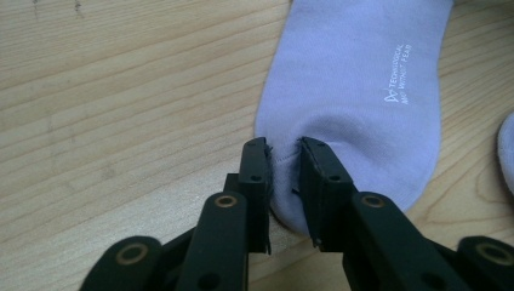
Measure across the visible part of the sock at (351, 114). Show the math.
Actual size ~ 8.3 cm
Endpoints: (260, 106), (439, 122)
Apparent size = sqrt((439 - 260)**2 + (122 - 106)**2) = 180 px
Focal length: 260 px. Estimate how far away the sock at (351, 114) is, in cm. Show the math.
Depth = focal length * actual size / apparent size = 260 * 8.3 / 180 = 12.0 cm
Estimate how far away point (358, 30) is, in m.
0.140
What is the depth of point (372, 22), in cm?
14.1
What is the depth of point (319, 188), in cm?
7.2
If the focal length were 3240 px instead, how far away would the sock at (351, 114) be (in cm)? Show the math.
Depth = focal length * actual size / apparent size = 3240 * 8.3 / 180 = 149.4 cm
